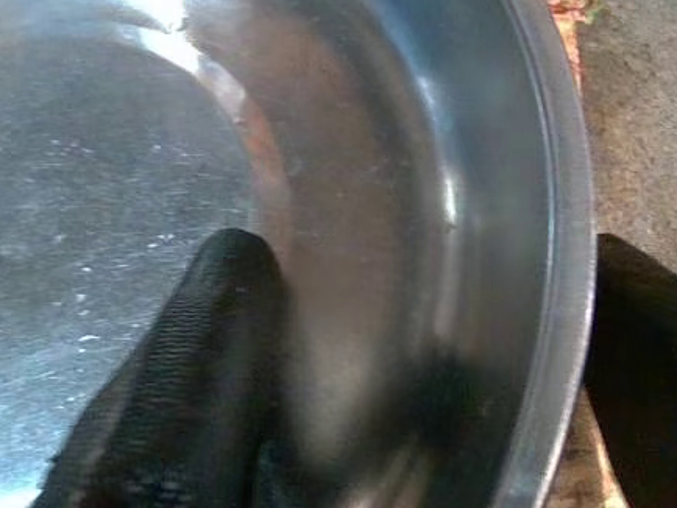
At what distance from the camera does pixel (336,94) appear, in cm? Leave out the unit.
11.9

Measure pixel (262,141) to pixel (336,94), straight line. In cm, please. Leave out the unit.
1.7

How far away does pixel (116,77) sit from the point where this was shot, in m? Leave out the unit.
0.127

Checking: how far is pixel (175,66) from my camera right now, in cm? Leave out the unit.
12.8

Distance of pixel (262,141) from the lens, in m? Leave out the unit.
0.120

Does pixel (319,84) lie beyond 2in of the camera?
yes

